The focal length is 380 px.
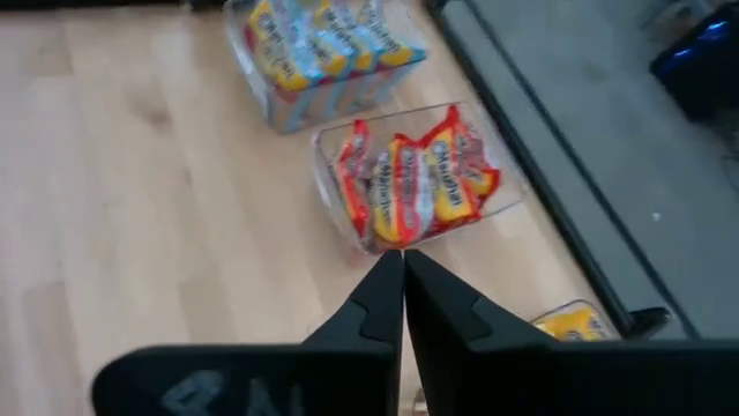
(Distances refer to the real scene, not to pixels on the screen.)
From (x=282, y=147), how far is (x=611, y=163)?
1.912 m

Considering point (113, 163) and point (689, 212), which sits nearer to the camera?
point (113, 163)

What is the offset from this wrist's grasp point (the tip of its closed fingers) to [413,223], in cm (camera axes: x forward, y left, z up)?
(28.8, -3.9, 0.1)

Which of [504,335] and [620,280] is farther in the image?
[620,280]

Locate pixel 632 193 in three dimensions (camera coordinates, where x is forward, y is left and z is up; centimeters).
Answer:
(181.9, -129.4, 6.5)

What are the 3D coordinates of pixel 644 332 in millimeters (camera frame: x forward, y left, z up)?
(509, -380, -171)

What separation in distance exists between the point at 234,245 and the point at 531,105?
1832 mm

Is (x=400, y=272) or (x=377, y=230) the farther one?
(x=377, y=230)

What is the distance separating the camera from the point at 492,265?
0.524m

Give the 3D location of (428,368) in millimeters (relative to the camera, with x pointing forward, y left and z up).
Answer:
(85, -14, -36)

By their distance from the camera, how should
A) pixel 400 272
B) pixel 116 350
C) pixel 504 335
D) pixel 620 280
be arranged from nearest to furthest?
pixel 504 335 → pixel 400 272 → pixel 116 350 → pixel 620 280

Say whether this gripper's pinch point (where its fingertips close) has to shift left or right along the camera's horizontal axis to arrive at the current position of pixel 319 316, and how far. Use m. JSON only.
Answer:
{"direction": "left", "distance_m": 0.065}

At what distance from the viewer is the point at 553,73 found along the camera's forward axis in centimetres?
204.4

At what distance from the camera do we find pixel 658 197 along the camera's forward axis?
186.0 cm

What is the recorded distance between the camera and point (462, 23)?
200.0cm

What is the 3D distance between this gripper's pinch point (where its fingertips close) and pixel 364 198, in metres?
0.296

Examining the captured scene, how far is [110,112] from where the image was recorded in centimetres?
46.2

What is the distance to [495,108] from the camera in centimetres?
63.1

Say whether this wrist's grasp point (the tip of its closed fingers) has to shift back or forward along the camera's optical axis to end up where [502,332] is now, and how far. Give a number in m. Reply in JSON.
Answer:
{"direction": "back", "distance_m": 0.047}

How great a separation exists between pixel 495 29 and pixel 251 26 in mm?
1957

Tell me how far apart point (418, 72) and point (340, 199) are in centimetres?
35.1

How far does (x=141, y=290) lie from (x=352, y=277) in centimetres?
23.0

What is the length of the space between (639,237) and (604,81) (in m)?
0.968

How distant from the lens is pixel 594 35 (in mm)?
2304

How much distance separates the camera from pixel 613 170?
1.851 m

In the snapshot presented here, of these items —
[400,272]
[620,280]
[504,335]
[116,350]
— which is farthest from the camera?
[620,280]

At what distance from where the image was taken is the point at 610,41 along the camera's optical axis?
2318 mm
